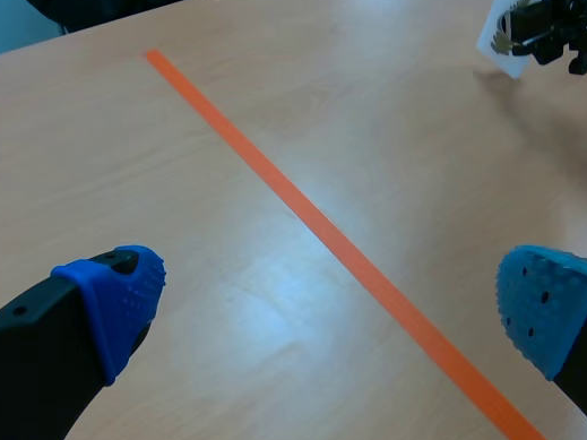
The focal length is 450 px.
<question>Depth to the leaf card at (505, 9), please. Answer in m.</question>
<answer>Its depth is about 0.460 m.</answer>
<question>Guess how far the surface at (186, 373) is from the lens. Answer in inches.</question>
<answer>About 11.8 in.</answer>
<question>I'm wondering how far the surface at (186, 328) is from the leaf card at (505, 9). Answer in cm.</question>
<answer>That's roughly 43.8 cm.</answer>
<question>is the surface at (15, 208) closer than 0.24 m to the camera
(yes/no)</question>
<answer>No</answer>
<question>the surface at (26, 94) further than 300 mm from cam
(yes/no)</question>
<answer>Yes</answer>
